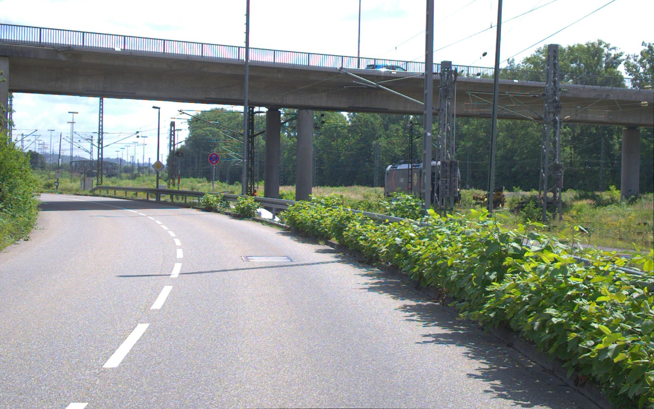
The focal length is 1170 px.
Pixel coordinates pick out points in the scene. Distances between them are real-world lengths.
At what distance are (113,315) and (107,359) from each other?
3.30 m

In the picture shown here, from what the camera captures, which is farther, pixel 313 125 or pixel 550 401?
pixel 313 125

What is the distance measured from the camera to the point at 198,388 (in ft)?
28.1

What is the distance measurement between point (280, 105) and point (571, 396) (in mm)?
70385

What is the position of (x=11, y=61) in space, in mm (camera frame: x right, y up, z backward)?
(-15213, 6703, -56661)

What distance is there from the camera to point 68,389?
8580 millimetres

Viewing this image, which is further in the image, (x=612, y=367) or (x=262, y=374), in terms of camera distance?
(x=262, y=374)

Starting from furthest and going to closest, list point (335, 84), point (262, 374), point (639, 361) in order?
point (335, 84) > point (262, 374) > point (639, 361)

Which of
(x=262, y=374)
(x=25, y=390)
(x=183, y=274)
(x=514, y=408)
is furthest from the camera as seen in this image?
(x=183, y=274)

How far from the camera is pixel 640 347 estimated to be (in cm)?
642

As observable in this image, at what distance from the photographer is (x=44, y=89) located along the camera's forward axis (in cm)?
6789

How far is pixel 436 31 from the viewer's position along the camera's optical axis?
2366 centimetres

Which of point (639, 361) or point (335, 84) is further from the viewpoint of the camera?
point (335, 84)

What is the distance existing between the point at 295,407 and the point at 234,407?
1.36 feet

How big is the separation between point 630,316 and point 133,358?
178 inches

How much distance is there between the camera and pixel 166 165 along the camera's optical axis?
3021 inches

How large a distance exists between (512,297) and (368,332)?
1.97m

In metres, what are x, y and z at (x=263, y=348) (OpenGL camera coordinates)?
(-0.55, -1.34, -10.58)

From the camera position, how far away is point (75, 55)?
58.3 meters

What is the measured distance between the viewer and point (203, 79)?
6636cm

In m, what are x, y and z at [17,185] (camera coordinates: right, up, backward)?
(-8.59, 0.42, -32.60)

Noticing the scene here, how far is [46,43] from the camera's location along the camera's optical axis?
6013 cm

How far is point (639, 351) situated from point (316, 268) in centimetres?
1358
